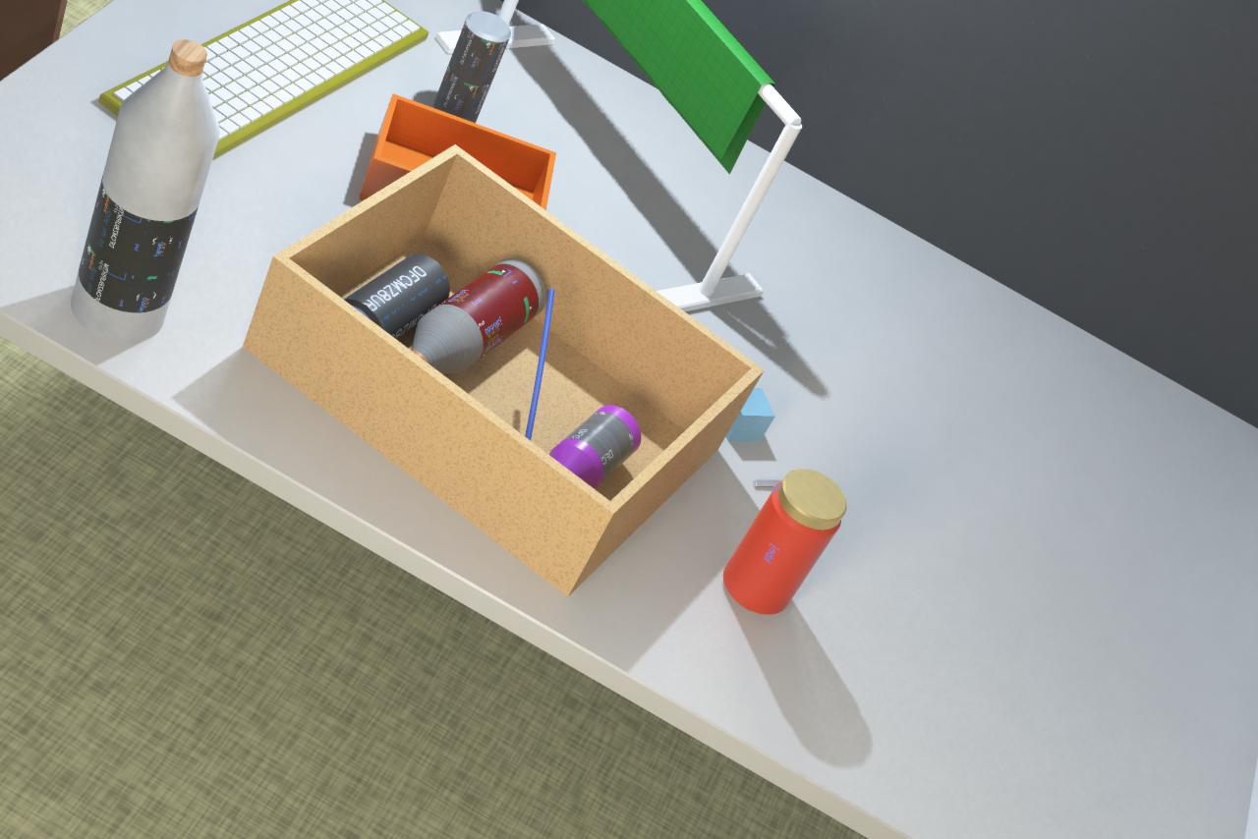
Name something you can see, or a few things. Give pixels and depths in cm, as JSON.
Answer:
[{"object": "jar", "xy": [784, 541], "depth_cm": 188.7}]

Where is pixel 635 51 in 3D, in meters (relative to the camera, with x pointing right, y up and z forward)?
(0.007, 0.411, 2.261)

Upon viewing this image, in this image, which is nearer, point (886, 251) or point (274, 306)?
point (274, 306)

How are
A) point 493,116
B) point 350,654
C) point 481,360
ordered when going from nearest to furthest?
point 481,360, point 493,116, point 350,654

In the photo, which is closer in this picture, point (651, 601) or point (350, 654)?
point (651, 601)

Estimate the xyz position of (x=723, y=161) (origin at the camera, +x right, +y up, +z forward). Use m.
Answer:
(0.104, 0.283, 2.222)

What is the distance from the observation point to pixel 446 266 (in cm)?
214.4

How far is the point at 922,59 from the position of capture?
2.393 meters

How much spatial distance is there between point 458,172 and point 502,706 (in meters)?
1.013

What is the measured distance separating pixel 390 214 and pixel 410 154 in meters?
0.236

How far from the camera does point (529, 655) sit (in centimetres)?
295.0

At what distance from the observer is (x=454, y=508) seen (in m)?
1.906

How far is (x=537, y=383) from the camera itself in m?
1.941

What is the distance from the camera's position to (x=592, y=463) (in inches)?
76.34

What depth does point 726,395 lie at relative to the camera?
1979mm

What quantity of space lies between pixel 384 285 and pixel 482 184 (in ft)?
0.565

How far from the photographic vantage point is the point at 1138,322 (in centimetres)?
248.6

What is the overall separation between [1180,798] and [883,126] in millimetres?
894
